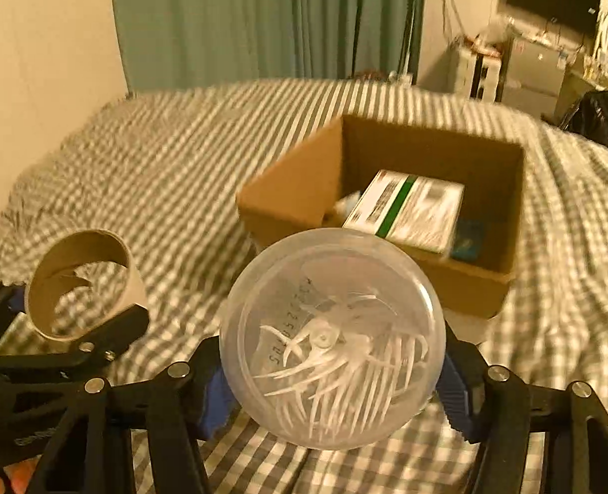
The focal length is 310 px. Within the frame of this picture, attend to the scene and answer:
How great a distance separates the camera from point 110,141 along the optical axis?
0.552 metres

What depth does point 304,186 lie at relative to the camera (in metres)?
0.320

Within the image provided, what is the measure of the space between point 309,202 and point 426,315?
265 mm

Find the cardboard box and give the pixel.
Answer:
(440,290)

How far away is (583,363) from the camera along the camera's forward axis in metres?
0.158

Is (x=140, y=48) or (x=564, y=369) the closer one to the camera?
(x=564, y=369)

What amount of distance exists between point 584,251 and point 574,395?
34.3 cm

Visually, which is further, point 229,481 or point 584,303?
point 584,303

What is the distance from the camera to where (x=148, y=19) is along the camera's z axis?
0.765m

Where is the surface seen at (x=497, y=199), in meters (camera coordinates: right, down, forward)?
(0.211, -0.050, 0.288)

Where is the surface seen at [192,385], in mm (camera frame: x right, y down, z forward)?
(-32, 39, 77)

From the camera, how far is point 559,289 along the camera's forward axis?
22.3 centimetres

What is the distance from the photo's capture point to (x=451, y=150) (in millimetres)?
288

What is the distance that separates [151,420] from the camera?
60 millimetres

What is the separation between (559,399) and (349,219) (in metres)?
0.190

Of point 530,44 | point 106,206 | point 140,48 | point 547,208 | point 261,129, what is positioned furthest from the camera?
point 530,44

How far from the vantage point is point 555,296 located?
215 mm

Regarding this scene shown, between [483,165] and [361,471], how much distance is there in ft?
1.007
